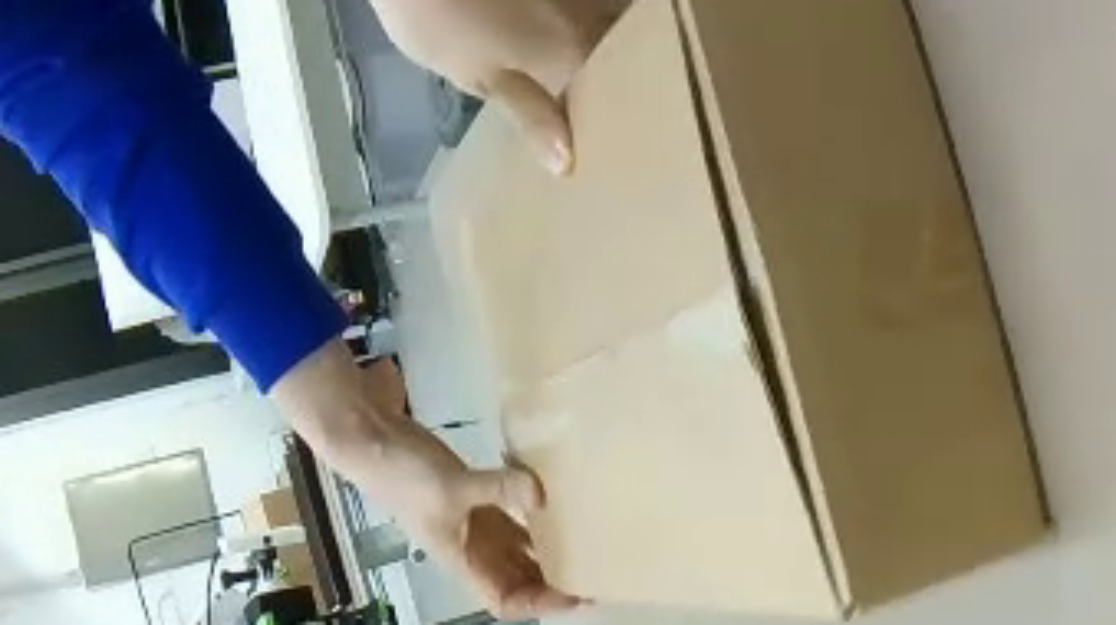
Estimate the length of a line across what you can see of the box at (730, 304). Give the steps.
Actual span ≈ 24.7 cm
Opposite edges: (639, 0), (825, 617)
Span in the image = √((825 − 639)² + (617 − 0)²) = 644 px
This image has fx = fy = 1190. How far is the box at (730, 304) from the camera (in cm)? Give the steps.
Depth = focal length × actual span ÷ span in the image = 1190 × 24.7 ÷ 644 = 45.6 cm
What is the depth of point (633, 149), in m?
0.47
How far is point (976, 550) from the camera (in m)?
0.44
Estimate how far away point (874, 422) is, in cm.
42.1
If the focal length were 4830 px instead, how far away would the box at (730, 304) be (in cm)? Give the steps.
Depth = focal length × actual span ÷ span in the image = 4830 × 24.7 ÷ 644 = 185.2 cm
